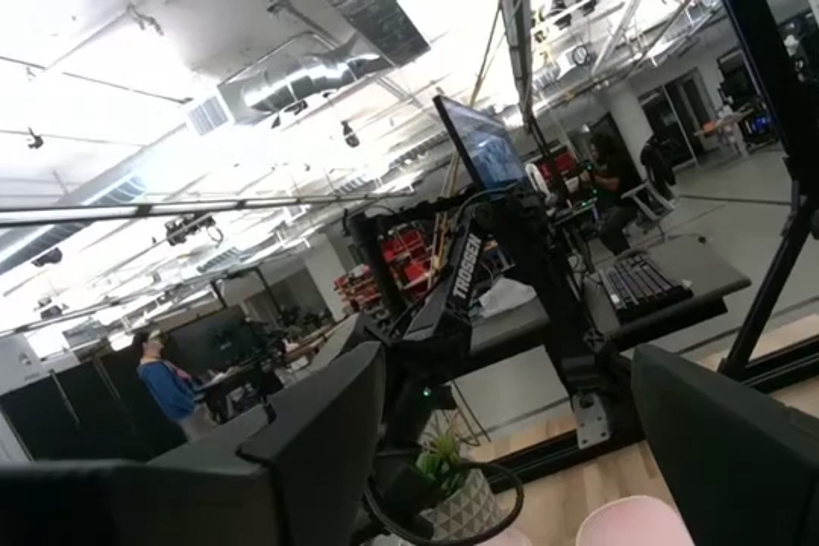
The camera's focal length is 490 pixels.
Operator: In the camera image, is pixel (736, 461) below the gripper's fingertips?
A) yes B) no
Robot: A
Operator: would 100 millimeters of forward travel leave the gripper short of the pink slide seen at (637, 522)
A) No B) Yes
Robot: B
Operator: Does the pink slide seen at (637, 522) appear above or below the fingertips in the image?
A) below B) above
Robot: A
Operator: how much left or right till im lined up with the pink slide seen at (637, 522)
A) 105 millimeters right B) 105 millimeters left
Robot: A
